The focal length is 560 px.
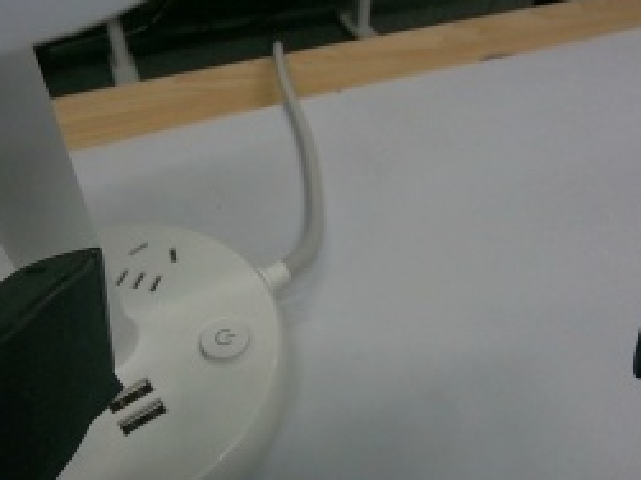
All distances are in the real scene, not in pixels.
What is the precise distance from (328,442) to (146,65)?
5.285 ft

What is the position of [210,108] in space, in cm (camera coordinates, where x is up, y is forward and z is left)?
(8.6, 36.4, 7.2)

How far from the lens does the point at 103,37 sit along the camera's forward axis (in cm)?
172.3

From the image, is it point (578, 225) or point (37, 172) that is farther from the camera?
point (578, 225)

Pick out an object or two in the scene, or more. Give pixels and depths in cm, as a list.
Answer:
- power button [223,340]: 17.7 cm

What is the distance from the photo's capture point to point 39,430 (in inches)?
2.82

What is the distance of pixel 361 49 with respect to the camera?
42.1 centimetres

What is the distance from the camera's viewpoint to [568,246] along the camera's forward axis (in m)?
0.253

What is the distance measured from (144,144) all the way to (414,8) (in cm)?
167.0

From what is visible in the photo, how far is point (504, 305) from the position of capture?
9.00 inches

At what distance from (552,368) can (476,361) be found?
0.029 meters

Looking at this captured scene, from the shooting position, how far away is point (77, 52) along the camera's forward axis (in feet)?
5.503

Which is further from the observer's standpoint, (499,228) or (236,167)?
(236,167)

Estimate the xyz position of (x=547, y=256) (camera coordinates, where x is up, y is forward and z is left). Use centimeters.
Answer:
(-0.8, 24.9, -10.2)

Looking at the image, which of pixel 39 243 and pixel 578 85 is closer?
pixel 39 243

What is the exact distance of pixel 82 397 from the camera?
82 millimetres

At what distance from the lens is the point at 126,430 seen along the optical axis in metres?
0.156
